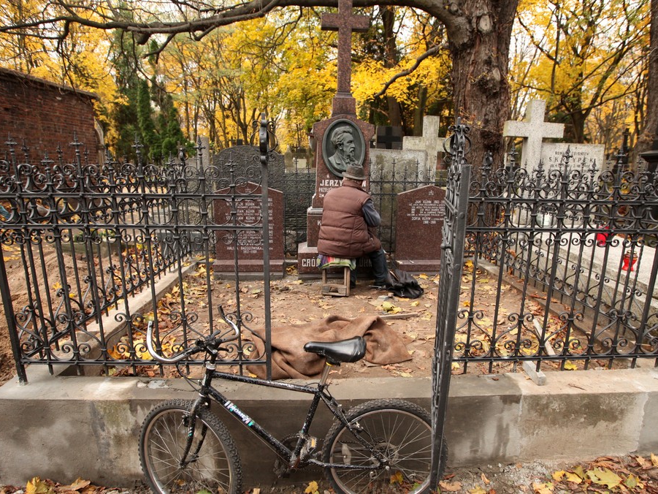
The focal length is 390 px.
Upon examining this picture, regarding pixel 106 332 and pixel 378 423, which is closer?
pixel 378 423

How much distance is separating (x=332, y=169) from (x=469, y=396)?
4.54 metres

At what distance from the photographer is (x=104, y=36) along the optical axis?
27.4 ft

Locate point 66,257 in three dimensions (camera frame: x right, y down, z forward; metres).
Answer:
(-4.57, 0.18, 7.04)

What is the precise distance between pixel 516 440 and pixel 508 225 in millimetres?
1537

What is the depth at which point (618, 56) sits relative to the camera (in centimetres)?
1501

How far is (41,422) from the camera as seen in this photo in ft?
8.84

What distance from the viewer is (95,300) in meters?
3.13

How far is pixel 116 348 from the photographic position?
11.1ft

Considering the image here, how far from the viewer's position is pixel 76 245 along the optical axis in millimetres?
7814

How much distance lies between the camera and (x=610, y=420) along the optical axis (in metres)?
2.75

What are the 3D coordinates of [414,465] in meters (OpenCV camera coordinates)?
(0.59, 1.51, 2.72)

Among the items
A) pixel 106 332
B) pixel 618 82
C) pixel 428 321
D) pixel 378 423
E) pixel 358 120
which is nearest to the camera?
pixel 378 423

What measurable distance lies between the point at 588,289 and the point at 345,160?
3.87m

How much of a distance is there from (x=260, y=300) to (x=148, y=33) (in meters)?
5.33

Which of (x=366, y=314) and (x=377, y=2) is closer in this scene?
(x=366, y=314)

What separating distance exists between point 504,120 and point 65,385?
24.7ft

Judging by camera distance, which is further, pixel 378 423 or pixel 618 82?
pixel 618 82

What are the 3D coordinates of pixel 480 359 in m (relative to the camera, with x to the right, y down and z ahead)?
(1.13, 0.84, 2.89)

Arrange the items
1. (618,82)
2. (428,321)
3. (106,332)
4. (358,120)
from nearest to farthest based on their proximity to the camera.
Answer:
(106,332) → (428,321) → (358,120) → (618,82)

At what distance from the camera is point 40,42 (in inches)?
265

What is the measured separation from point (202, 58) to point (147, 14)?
20523 millimetres

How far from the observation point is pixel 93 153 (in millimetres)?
15655
